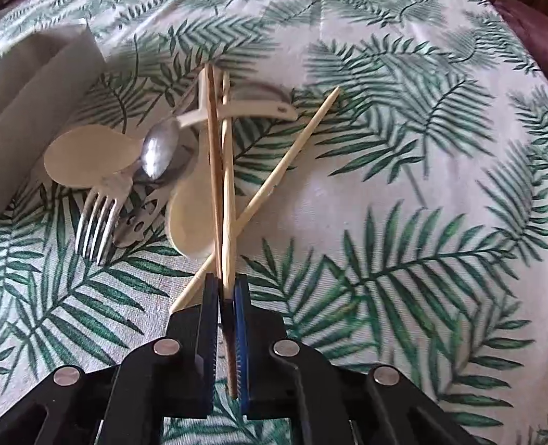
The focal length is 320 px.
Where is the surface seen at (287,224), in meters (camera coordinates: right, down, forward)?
(0.007, 0.001, 0.173)

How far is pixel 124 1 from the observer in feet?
1.17

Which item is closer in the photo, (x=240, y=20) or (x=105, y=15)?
(x=240, y=20)

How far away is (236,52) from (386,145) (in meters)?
0.16

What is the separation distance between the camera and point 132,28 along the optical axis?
0.986ft

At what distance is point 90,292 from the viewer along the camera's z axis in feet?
0.50

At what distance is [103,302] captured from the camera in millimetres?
151

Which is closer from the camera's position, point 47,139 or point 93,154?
point 93,154

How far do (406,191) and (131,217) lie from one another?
0.17 metres

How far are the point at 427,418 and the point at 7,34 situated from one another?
2.520ft

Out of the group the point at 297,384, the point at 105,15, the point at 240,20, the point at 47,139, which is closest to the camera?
the point at 297,384

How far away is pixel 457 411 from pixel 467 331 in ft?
0.14

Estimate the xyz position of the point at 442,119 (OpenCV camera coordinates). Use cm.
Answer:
(13.1, -7.5, 21.3)

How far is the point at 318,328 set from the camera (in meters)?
0.15

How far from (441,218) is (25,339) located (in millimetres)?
255

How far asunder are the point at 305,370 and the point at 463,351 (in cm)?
11.4

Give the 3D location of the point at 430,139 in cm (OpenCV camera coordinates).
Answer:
(11.2, -5.6, 20.3)

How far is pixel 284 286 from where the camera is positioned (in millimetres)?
157

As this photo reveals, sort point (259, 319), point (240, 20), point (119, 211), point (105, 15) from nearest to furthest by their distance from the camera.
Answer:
1. point (259, 319)
2. point (119, 211)
3. point (240, 20)
4. point (105, 15)

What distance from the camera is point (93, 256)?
6.43 inches

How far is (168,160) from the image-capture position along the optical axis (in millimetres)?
180

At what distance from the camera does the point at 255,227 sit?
0.566 ft

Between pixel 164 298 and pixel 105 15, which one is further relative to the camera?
pixel 105 15
